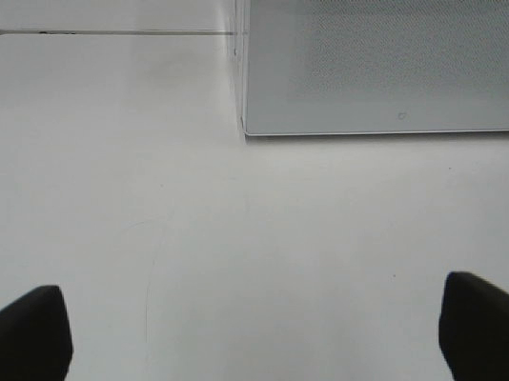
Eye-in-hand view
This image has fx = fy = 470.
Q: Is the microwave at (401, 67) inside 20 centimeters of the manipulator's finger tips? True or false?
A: false
